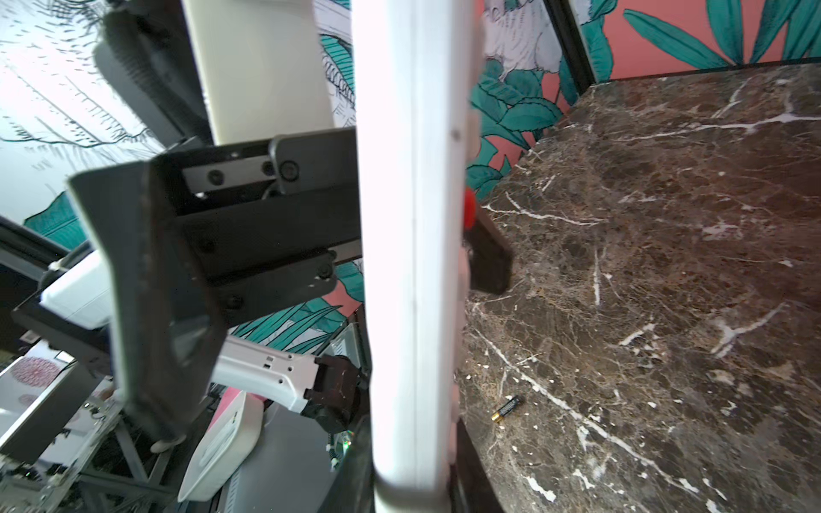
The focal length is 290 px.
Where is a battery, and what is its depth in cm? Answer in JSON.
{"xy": [503, 412], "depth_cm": 36.0}
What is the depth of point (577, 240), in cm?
43.8
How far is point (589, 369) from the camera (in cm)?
33.1
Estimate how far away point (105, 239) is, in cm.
7.1
